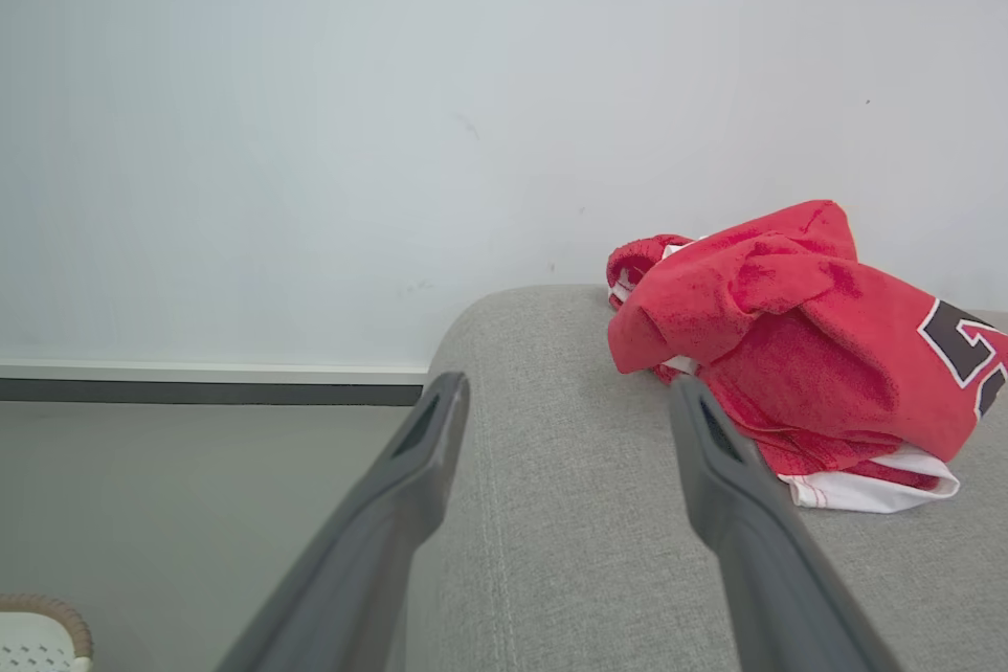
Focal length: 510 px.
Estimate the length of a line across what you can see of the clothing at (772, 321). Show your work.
Actual size ~ 24.3 cm
Edges: (658, 236), (954, 456)
Size in the image = sqrt((954 - 658)**2 + (456 - 236)**2) = 369 px
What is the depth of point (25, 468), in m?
0.58
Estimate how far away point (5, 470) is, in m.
0.58
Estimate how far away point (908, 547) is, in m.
0.25
